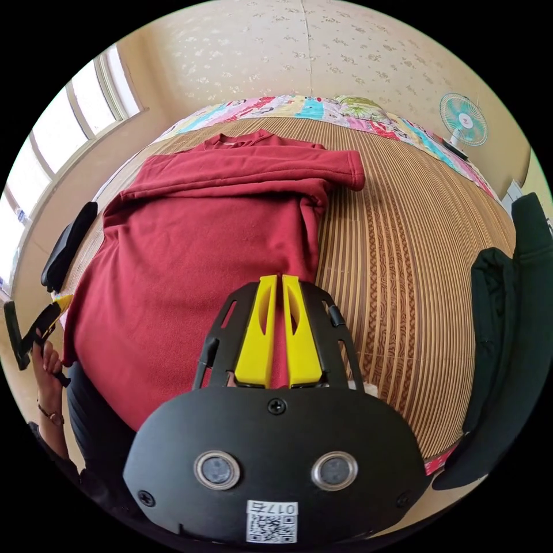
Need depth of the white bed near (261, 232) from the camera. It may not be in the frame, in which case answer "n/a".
n/a
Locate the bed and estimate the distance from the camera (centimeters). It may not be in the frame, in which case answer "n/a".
(415, 242), 19.9 centimetres
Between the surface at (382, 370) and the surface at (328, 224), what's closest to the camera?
the surface at (382, 370)
